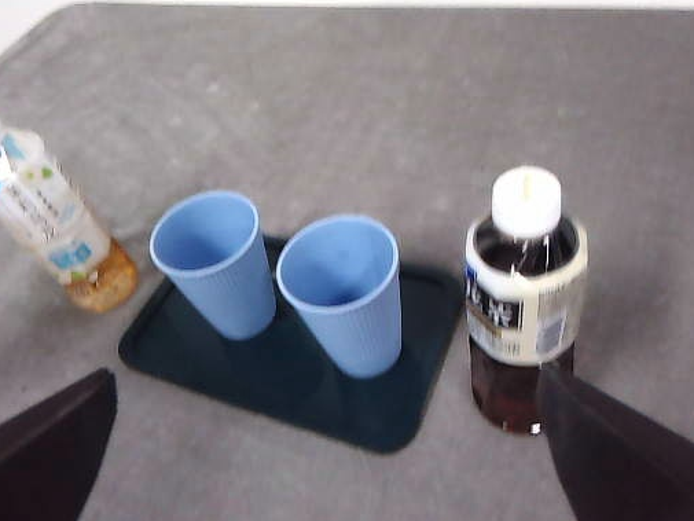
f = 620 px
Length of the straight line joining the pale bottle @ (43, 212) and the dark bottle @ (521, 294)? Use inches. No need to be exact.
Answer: They're about 14 inches apart.
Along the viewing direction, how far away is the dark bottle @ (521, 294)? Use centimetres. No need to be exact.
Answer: Somewhere near 30 centimetres.
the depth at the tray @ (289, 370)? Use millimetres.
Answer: It's roughly 486 millimetres from the lens.
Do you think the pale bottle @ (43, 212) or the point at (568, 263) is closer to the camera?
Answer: The point at (568, 263) is nearer the lens.
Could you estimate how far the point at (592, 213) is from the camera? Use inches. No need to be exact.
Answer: I'd say 21 inches.
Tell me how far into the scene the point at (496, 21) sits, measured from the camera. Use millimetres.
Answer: Around 736 millimetres.
